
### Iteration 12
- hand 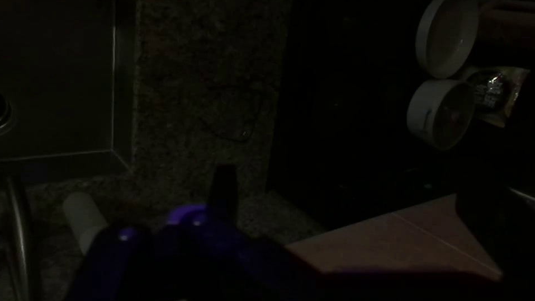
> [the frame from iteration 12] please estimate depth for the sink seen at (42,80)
0.914m

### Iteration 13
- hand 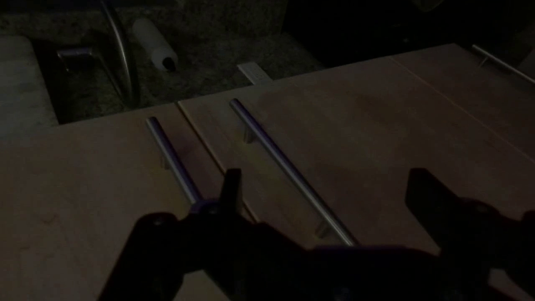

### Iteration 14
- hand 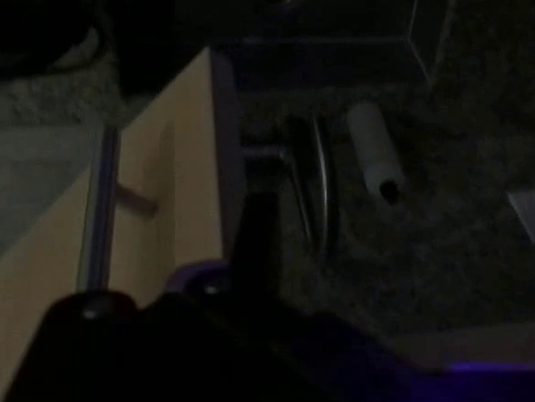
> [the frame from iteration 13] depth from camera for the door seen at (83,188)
0.257m
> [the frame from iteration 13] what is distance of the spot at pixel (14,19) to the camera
0.693m

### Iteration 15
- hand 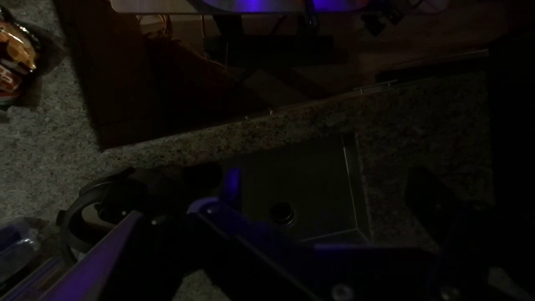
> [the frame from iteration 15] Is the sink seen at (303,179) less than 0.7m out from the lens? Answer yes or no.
no
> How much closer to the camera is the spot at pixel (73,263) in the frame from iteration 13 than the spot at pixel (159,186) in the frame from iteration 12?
0.781m
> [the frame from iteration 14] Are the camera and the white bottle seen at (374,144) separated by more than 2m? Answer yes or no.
no
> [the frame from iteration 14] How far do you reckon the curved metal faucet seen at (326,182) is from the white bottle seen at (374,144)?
0.274m
